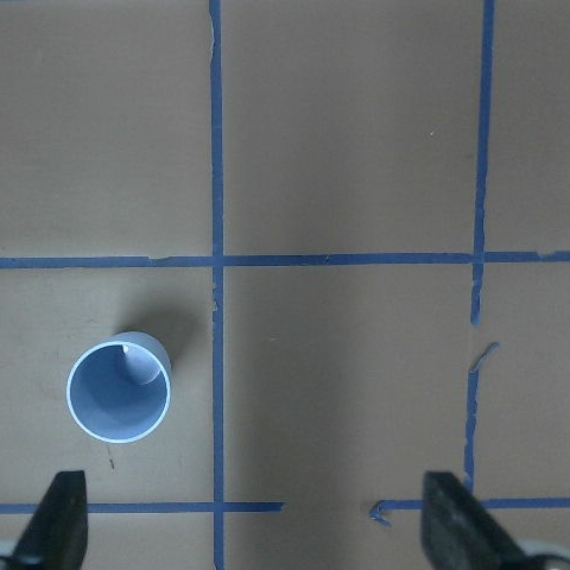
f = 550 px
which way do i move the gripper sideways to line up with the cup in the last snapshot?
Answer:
left
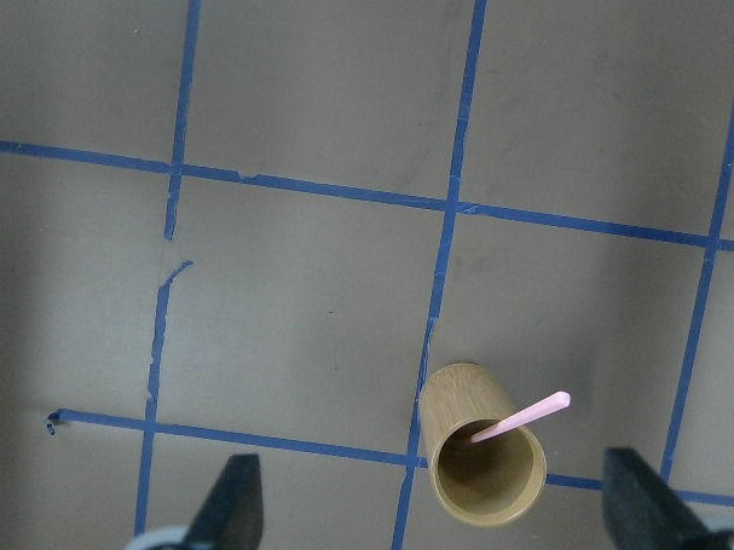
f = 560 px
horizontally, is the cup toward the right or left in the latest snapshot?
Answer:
right
